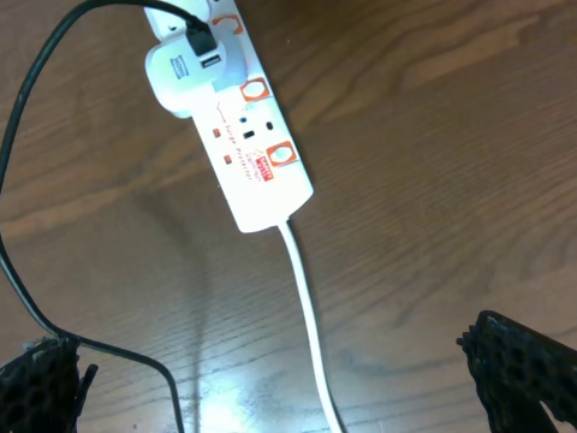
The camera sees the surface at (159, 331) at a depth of 12.6 inches.
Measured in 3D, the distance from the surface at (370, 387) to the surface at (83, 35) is 14.9 inches.
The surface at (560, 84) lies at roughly 12.9 inches from the camera.
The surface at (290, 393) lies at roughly 12.7 inches from the camera.
